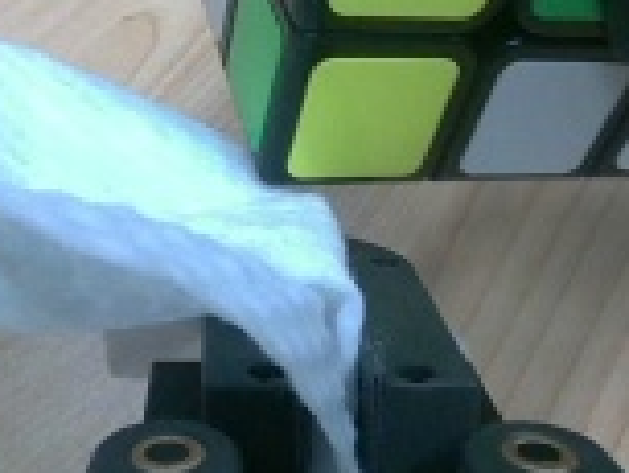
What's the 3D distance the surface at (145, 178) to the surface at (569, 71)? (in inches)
1.6

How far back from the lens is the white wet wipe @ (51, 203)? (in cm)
8.5

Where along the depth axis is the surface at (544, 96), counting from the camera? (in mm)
90

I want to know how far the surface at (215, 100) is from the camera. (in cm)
21.9

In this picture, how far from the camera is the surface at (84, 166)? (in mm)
85

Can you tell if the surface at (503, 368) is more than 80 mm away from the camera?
yes

